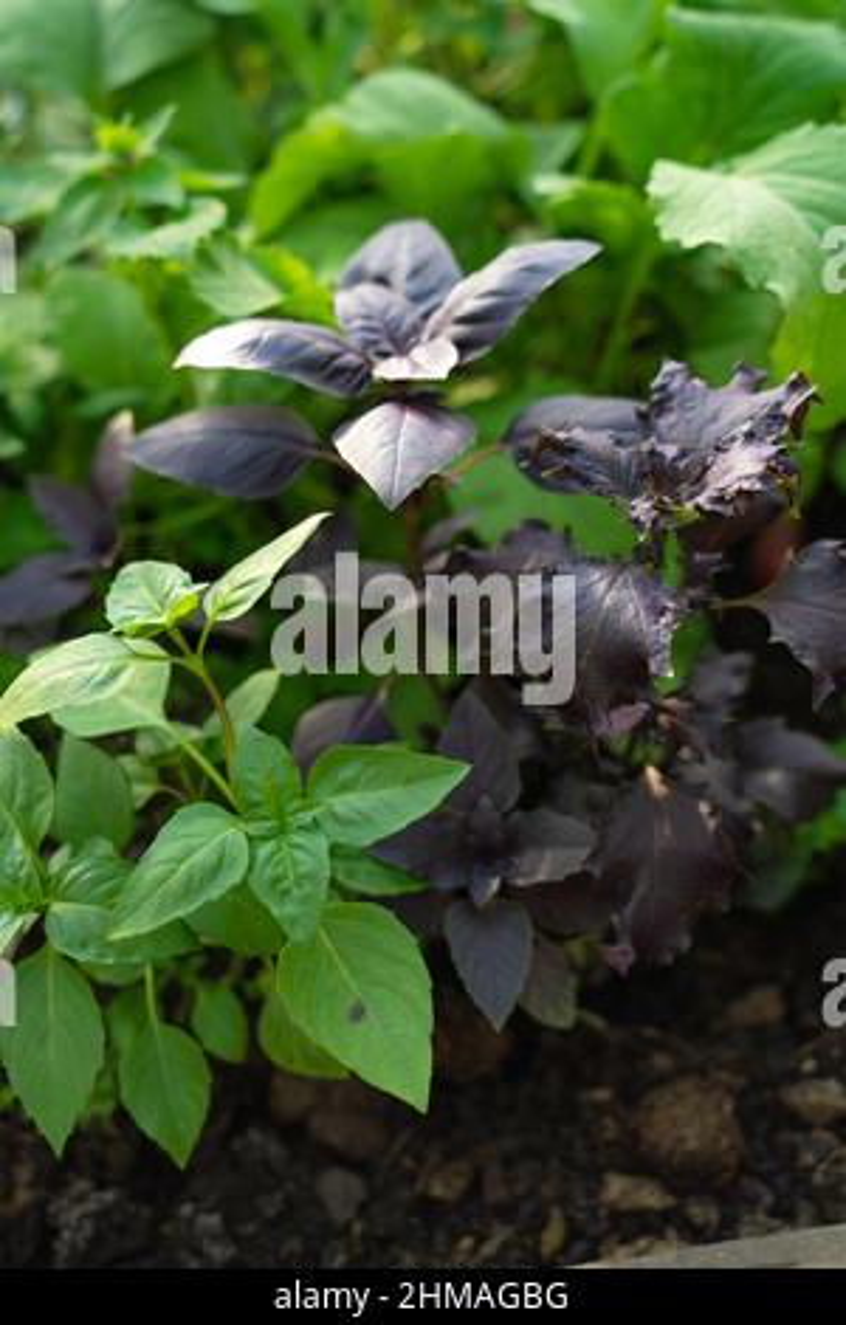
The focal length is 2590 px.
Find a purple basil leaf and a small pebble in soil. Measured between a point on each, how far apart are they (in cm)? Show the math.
Purple basil leaf: at (602, 621), depth ~ 58.4 cm
Small pebble in soil: at (689, 1131), depth ~ 65.7 cm
Offset in the image plane ~ 13.1 cm
Depth offset = 65.7 - 58.4 = 7.3 cm
Distance = sqrt(offset in the image plane**2 + depth offset**2) = sqrt(13.1**2 + 7.3**2) = 15.0 cm
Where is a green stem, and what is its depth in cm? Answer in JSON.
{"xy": [624, 314], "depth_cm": 78.3}
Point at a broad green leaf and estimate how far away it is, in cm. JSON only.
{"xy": [396, 150], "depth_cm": 76.0}
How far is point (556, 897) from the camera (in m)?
0.631
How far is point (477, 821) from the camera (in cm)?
62.8
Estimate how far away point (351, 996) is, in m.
0.575
